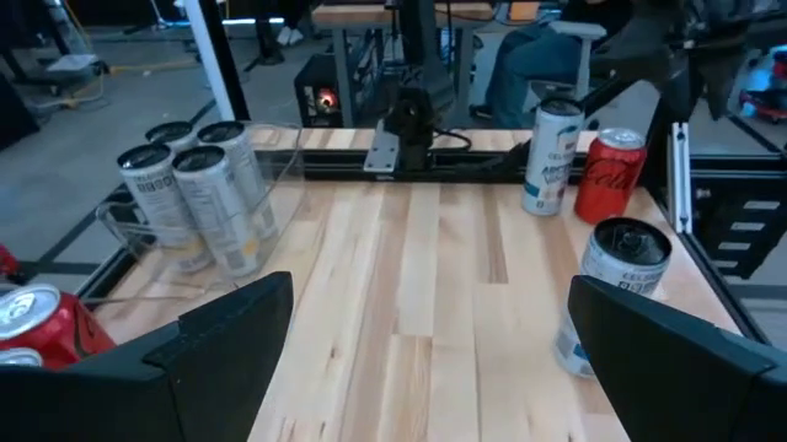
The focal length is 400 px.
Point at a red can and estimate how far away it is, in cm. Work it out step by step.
Position in the image: (616, 155)
Opposite edges: (594, 223), (625, 129)
Apparent size = √((625 - 594)² + (223 - 129)²) = 99 px
Physical size ≈ 13.0 cm
Distance from the camera = focal length × physical size / apparent size = 400 × 13.0 / 99 = 52.5 cm
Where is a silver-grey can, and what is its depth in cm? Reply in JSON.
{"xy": [203, 171], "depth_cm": 40.6}
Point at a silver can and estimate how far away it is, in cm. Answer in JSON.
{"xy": [561, 114], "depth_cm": 48.6}
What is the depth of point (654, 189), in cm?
59.9
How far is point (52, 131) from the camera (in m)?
2.899
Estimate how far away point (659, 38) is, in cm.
36.3
